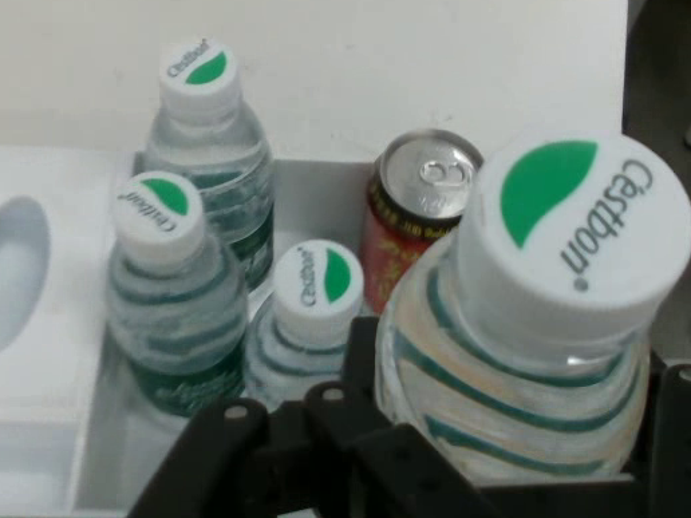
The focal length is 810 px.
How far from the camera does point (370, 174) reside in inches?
17.51

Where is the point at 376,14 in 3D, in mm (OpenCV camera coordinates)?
(24, -183, 606)

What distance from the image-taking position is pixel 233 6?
1.967 ft

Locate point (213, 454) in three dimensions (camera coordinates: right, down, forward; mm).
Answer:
(-20, 30, 125)

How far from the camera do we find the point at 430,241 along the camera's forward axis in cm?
39.2

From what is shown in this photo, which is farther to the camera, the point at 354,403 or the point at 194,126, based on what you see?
the point at 194,126

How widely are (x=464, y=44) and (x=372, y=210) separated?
0.250 metres

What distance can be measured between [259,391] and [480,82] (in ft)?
1.112

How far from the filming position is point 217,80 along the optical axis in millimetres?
350

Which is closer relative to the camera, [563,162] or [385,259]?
[563,162]

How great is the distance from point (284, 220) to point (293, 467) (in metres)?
0.342

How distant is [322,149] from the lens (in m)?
0.545

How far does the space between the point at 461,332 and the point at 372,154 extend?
41.5cm

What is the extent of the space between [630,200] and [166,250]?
0.700 ft

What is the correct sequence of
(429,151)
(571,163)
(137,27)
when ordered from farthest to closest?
(137,27), (429,151), (571,163)

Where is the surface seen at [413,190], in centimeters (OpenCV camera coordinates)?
(3.3, -3.3, 39.1)

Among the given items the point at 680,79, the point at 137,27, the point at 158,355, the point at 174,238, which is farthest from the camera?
the point at 680,79

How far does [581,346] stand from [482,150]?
0.439m

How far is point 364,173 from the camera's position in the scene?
1.457 feet

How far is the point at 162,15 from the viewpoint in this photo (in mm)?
590

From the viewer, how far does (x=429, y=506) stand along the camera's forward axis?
10.2cm

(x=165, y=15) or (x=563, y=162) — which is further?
(x=165, y=15)

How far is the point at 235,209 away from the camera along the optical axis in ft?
1.259
